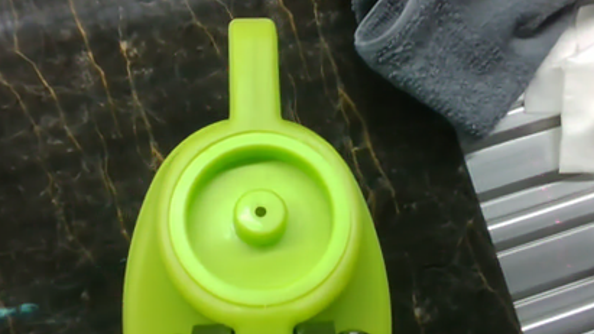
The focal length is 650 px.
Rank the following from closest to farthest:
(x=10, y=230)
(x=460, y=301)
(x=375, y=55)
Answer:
(x=375, y=55) < (x=10, y=230) < (x=460, y=301)

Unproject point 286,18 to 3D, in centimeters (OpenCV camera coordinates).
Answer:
(-0.8, -11.2, 48.8)

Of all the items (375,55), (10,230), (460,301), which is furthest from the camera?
(460,301)

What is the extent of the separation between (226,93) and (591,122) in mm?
271

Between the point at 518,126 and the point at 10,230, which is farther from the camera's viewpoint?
the point at 518,126

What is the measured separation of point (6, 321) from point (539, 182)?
40.7 centimetres

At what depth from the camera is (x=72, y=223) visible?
0.47 meters

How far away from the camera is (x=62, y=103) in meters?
0.47

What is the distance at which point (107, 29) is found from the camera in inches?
18.64

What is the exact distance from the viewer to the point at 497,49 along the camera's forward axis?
469mm

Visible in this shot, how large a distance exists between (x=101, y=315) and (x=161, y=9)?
228 millimetres

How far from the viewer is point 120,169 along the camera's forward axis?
47.3cm

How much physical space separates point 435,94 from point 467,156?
0.07 m

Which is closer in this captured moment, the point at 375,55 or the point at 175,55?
the point at 375,55

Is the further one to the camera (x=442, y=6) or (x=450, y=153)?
(x=450, y=153)

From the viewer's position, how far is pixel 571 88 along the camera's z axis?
0.49 meters

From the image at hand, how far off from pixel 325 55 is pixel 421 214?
140 millimetres

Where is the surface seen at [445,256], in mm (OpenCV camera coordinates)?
(112, 67, 497)

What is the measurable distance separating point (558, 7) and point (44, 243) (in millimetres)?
403

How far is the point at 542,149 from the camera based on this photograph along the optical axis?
0.51 m

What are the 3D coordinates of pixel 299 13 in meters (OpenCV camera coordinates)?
(0.002, -0.115, 0.489)

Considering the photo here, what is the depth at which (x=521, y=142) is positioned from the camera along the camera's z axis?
0.51 meters

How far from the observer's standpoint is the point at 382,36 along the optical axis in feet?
1.37
